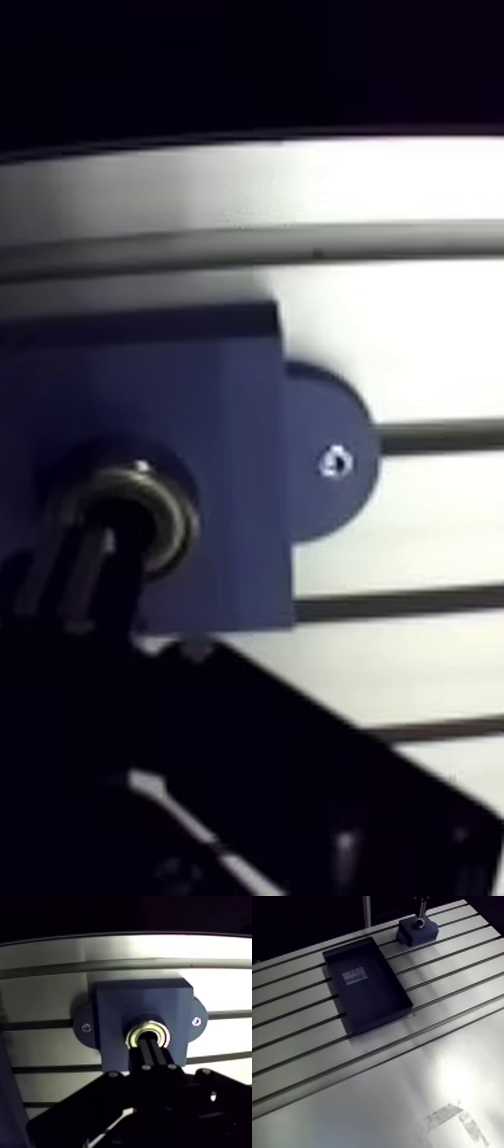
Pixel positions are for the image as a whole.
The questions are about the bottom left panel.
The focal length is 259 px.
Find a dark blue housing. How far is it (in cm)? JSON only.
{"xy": [141, 1003], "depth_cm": 19.2}
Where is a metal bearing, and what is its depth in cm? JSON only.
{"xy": [139, 1028], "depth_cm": 19.2}
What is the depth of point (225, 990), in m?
0.213
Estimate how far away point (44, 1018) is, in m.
0.224
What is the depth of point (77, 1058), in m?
0.244
